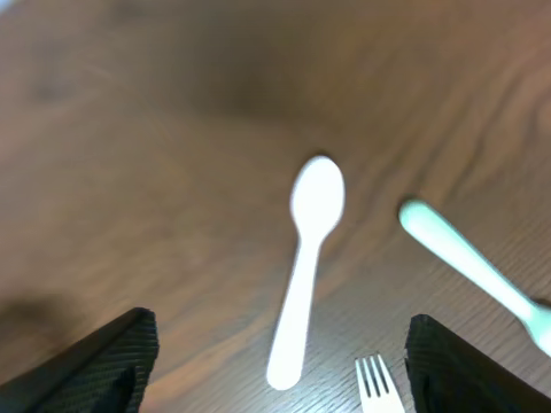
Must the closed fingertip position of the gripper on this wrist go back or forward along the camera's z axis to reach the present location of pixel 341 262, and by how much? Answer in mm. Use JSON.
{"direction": "forward", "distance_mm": 164}

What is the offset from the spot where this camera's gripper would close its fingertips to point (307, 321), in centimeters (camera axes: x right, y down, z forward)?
(2.1, 4.6, 16.4)

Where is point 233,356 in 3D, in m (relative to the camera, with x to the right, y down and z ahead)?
(-0.030, 0.106, 0.264)

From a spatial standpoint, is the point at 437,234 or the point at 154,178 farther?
the point at 154,178

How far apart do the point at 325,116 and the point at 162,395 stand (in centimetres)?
23.3

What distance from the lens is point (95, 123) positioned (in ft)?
0.940

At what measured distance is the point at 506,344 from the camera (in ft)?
0.795

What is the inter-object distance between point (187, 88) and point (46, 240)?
0.159 m

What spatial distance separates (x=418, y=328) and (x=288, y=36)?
24.0 centimetres

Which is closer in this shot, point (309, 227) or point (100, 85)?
point (309, 227)

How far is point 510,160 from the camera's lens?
24.8 cm

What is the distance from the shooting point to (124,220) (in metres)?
0.280

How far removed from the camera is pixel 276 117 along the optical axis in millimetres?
270

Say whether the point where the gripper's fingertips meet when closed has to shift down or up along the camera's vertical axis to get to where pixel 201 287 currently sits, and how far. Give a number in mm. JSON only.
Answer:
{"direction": "down", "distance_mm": 24}

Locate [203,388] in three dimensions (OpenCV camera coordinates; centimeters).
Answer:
(-5.1, 13.0, 26.6)

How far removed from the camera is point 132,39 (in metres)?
0.287

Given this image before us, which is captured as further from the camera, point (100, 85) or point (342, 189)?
point (100, 85)

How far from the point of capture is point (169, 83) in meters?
0.281

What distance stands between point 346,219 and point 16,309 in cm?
26.0

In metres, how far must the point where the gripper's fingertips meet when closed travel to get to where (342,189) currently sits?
0.177

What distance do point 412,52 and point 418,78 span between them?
20 mm

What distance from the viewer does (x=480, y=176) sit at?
25.0 cm

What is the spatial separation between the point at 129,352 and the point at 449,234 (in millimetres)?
224

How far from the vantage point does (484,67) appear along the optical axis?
25.3 centimetres

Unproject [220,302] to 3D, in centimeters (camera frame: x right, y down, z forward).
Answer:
(-3.9, 6.9, 26.7)
